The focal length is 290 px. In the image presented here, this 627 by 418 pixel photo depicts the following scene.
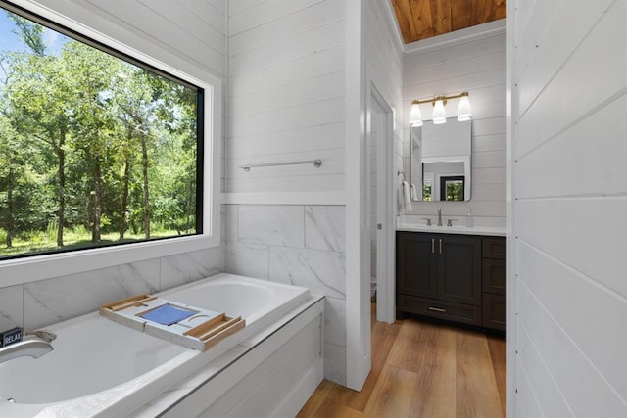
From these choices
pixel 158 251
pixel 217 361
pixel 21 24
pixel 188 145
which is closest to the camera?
pixel 217 361

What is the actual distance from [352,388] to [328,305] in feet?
1.70

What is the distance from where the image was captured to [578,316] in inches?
22.2

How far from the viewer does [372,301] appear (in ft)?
10.9

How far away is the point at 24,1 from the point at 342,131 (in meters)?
1.64

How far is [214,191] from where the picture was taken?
225 cm

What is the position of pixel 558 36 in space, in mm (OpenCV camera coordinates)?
(556, -390, 649)

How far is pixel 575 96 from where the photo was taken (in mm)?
566

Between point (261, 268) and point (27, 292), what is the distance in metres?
1.26

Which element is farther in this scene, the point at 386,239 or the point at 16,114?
the point at 386,239

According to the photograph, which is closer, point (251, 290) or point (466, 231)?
point (251, 290)

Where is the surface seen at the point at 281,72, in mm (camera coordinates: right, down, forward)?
(-230, -986, 2074)

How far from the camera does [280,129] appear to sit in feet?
6.84

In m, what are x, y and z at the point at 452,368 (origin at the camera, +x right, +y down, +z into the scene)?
(0.99, 1.14, 2.04)

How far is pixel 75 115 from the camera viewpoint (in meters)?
1.53

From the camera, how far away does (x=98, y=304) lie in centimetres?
154

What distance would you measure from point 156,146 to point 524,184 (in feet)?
6.76

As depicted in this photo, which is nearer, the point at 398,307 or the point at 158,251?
the point at 158,251

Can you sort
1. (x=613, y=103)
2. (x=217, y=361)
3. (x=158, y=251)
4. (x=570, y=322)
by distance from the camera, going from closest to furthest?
(x=613, y=103)
(x=570, y=322)
(x=217, y=361)
(x=158, y=251)

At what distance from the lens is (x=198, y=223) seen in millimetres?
2242

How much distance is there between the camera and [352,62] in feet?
5.87

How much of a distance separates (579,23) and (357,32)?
4.76 ft

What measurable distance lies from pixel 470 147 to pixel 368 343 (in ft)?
7.48
